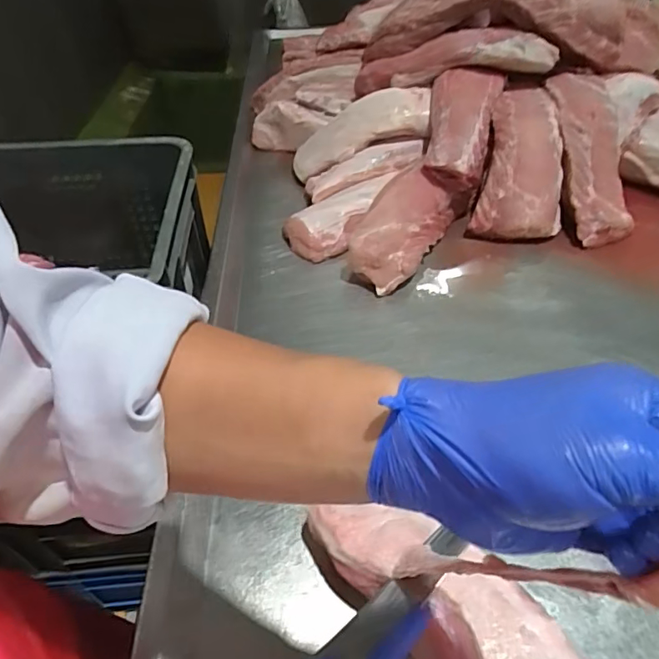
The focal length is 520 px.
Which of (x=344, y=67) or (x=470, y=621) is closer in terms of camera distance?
(x=470, y=621)

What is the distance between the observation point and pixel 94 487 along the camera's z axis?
0.229 m

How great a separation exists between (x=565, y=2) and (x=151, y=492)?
1.132 metres

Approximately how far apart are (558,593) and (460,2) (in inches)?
38.12

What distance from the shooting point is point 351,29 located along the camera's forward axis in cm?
111.0

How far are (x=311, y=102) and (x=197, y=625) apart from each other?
0.959 meters

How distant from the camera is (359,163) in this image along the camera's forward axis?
38.76 inches

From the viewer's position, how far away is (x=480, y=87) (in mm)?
961

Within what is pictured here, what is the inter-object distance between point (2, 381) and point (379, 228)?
655mm

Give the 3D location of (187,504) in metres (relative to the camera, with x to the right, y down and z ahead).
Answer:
(-0.149, 0.183, 0.541)

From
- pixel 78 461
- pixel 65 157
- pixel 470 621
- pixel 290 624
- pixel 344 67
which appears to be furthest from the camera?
pixel 344 67

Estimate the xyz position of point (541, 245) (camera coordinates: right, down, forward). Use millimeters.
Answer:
(373, -147, 909)

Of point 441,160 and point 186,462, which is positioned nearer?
point 186,462

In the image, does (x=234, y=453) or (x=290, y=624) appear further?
(x=290, y=624)

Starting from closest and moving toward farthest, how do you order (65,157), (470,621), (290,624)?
(470,621), (290,624), (65,157)

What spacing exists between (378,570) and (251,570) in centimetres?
13.7

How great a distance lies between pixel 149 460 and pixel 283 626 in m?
0.332

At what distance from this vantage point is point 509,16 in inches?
37.93

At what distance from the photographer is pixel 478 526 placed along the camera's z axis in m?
0.204

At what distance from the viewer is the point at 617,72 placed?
103.7 centimetres

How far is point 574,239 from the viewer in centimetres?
89.7

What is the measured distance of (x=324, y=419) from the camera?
221mm

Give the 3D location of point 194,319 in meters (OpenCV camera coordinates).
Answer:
(-0.067, -0.005, 0.258)
